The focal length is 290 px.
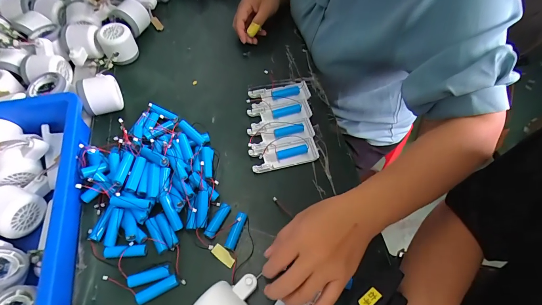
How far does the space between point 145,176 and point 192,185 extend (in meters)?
0.07

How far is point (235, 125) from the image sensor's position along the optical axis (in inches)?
19.40

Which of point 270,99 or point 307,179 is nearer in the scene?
point 307,179

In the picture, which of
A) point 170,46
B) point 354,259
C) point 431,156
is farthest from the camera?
point 170,46

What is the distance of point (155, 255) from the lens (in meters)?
0.39

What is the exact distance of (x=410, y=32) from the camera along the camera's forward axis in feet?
1.28

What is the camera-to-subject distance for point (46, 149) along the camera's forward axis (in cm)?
39.9

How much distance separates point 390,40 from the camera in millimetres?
425

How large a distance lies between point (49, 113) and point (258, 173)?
0.32m

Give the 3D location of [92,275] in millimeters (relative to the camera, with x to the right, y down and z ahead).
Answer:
(-224, 154, 366)

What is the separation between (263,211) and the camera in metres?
0.42

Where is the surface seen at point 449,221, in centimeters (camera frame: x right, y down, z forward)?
(23.6, 9.2, 38.5)

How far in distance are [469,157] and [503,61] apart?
0.12 meters

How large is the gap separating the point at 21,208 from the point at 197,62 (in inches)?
13.97

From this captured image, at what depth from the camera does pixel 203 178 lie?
0.42m

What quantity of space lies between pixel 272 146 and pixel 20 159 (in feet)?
1.15

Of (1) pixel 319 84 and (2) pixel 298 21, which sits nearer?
(1) pixel 319 84

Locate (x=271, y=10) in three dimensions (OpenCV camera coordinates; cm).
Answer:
(0.1, -27.5, 56.6)

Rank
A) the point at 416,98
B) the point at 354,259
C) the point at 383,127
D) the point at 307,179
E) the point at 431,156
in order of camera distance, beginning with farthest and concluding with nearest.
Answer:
the point at 383,127
the point at 307,179
the point at 416,98
the point at 431,156
the point at 354,259

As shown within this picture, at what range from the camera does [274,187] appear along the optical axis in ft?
1.43

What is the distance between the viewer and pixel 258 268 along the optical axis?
1.260ft

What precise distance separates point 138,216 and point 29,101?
0.798 feet

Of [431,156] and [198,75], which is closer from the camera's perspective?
[431,156]
